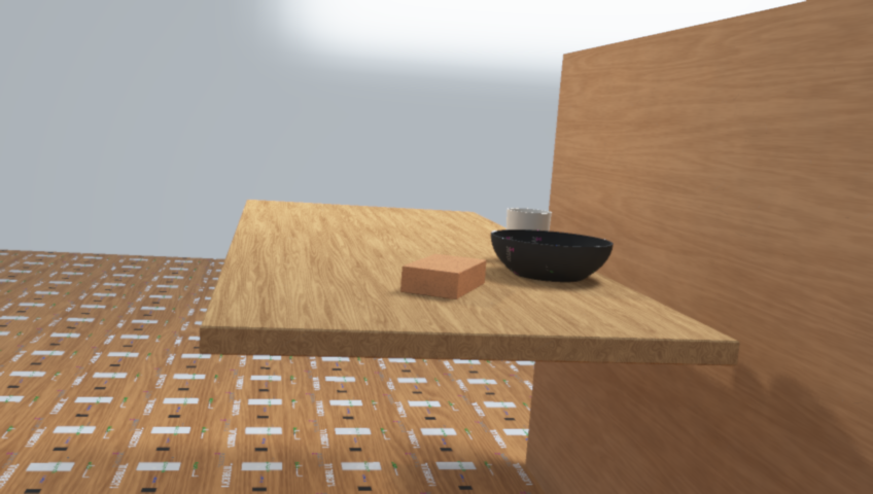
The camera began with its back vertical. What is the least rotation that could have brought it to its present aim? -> 8 deg
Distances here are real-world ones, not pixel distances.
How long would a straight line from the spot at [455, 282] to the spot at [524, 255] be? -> 19.7 cm
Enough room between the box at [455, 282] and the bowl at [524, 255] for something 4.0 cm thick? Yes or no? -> yes
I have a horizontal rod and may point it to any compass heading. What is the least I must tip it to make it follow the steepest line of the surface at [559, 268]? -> 52 deg
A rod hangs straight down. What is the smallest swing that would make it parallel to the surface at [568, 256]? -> 17 deg
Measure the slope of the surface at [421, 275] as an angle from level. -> 90 deg
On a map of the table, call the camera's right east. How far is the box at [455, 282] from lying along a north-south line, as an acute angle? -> 18 deg
